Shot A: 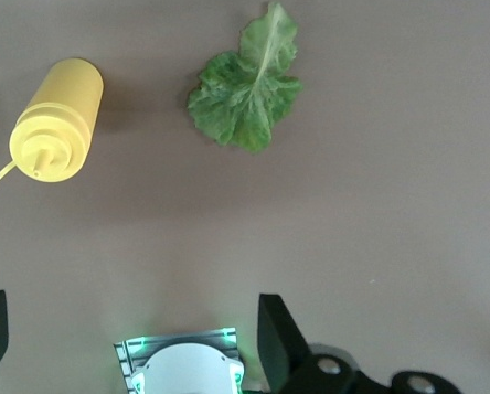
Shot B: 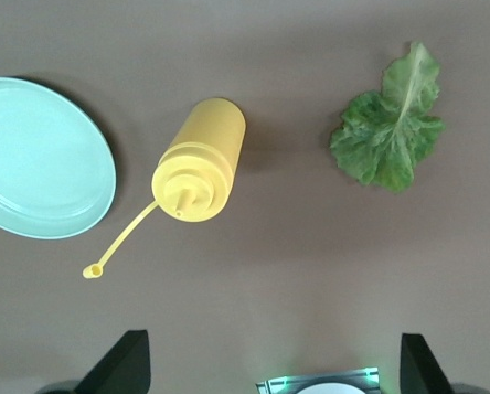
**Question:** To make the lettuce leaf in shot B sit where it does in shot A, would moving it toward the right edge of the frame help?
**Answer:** No.

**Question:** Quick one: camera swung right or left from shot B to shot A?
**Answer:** Right.

